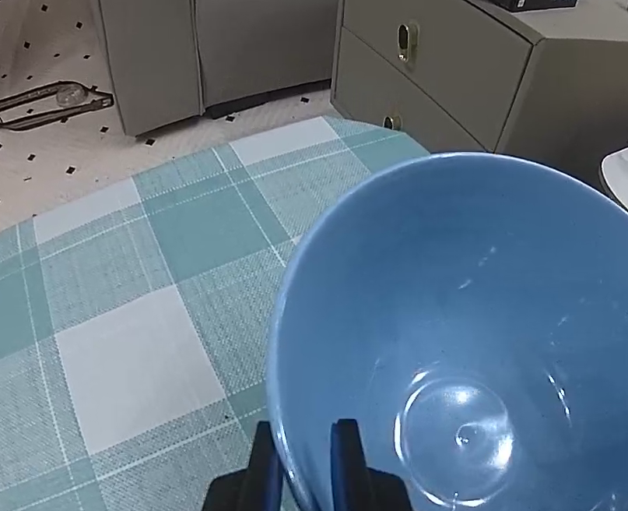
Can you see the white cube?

no

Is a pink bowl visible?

no

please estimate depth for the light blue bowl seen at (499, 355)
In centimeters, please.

approximately 19.5 centimeters

